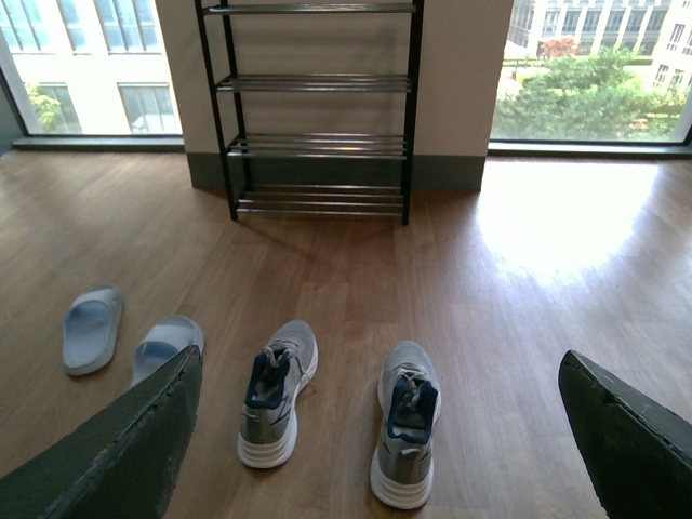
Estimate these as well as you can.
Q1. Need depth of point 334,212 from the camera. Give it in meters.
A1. 1.233 meters

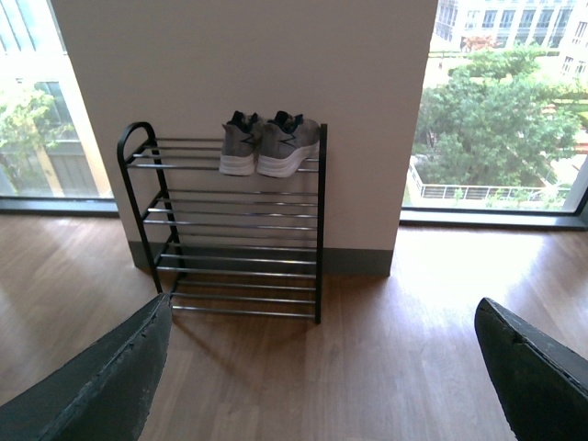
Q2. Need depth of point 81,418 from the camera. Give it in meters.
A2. 0.063 meters

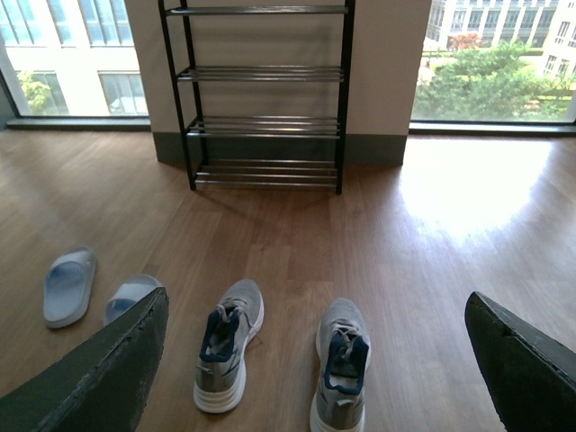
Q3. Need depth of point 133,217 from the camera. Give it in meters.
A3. 1.060 meters

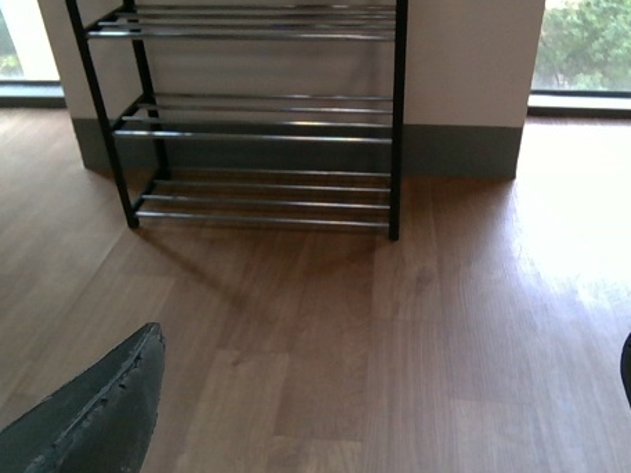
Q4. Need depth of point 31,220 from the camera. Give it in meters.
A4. 1.126 meters

